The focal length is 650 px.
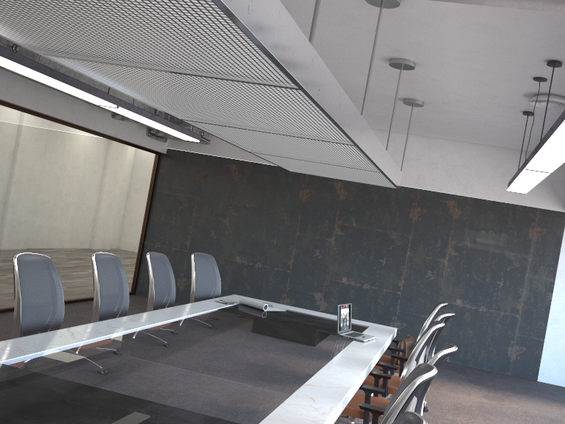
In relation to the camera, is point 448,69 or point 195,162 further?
point 195,162

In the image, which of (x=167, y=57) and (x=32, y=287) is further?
(x=32, y=287)

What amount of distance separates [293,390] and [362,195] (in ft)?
22.2

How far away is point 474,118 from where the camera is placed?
8017 millimetres

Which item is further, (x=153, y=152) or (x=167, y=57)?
(x=153, y=152)

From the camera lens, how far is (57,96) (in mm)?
8182

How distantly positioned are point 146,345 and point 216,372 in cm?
63

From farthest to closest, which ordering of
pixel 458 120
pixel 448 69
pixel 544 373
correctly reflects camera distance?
1. pixel 544 373
2. pixel 458 120
3. pixel 448 69

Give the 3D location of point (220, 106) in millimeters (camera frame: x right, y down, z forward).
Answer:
(-374, -642, 4014)

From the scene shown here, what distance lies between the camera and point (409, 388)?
271 cm

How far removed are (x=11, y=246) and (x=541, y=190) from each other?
7.33m

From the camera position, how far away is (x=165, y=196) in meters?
11.2

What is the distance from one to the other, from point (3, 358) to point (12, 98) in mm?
4746

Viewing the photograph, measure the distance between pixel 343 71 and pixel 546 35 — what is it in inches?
102

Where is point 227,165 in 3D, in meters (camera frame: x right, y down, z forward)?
(-0.91, -0.77, 10.90)

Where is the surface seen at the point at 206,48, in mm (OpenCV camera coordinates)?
(-296, -643, 2596)

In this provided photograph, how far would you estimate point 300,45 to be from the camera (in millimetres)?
2732

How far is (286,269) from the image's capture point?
34.6 ft

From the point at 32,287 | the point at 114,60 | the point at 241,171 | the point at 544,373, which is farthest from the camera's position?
the point at 241,171

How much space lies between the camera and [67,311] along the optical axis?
28.7 feet

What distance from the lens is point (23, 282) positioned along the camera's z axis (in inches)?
172

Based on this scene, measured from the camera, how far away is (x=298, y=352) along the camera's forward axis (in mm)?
4831

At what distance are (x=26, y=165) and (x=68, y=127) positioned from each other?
90 centimetres
